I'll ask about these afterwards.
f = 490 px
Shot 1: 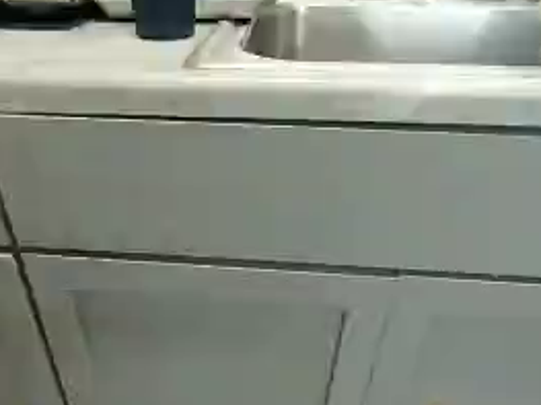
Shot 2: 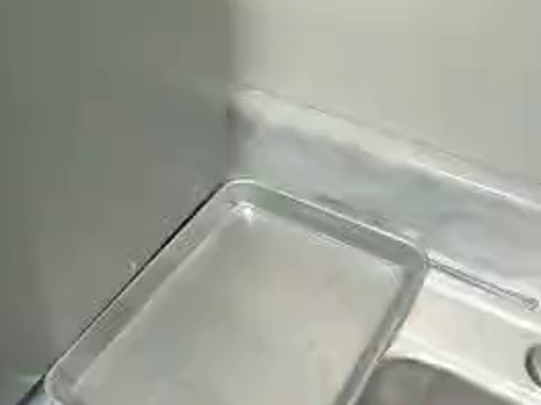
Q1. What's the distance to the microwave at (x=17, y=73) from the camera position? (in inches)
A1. Close to 11.1 inches.

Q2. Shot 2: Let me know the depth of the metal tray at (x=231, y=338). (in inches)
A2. Roughly 17.4 inches.

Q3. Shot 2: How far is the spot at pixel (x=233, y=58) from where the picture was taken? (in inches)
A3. Roughly 21.9 inches.

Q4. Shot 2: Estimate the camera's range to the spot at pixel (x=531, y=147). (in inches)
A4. 18.0 inches.

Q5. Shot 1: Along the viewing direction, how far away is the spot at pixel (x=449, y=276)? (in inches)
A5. 21.5 inches, roughly.

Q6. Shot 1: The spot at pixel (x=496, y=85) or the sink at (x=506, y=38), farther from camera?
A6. The sink at (x=506, y=38) sits farther back.

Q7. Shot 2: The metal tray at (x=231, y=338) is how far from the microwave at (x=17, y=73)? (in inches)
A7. Best guess: 10.7 inches.

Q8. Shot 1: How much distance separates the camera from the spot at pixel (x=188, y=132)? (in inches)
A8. Depth: 19.4 inches.

